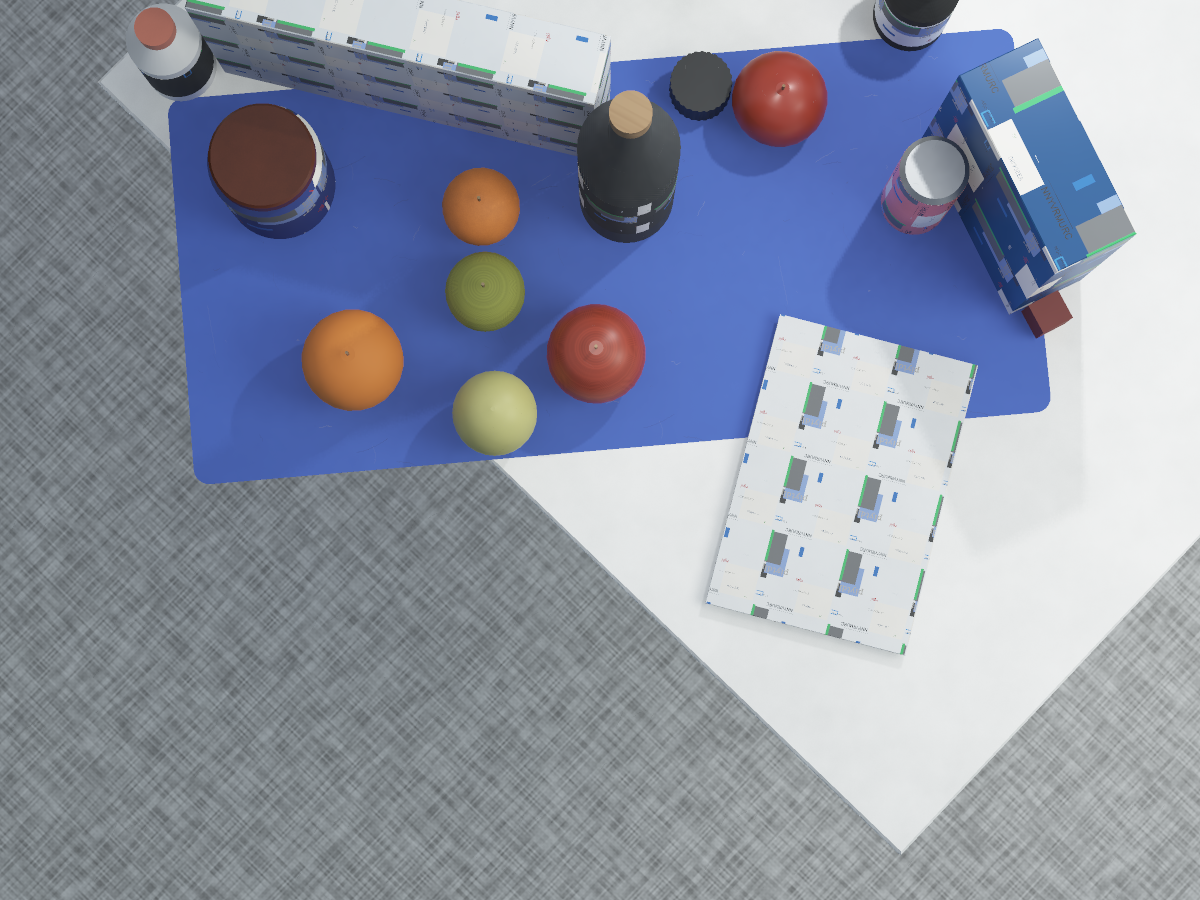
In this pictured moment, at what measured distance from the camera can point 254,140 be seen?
1879mm

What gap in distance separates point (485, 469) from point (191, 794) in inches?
18.10

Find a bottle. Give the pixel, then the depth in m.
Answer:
(627,167), 1.772 m

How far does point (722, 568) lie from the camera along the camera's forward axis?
1958 mm

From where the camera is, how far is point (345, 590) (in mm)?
2617

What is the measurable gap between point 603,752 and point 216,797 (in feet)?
1.341

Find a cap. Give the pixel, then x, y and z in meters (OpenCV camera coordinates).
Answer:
(700, 85), at (0.080, -0.290, 1.971)

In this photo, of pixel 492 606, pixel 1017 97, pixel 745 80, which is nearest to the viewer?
pixel 1017 97

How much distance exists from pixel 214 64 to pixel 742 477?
0.539 m

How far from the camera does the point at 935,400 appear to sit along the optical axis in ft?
6.463

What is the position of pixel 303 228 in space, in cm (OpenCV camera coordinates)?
(-23.6, -17.6, 196.9)

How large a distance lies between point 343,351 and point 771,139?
0.376m

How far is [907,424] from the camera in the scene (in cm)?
196.8

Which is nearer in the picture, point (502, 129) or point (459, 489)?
point (502, 129)

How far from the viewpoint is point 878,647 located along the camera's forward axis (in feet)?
6.405

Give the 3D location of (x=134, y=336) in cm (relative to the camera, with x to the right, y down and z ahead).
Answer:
(-49.7, -12.1, 264.1)

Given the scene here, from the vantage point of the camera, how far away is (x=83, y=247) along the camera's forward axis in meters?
2.650

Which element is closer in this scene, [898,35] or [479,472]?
[898,35]

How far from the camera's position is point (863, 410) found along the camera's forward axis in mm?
1969
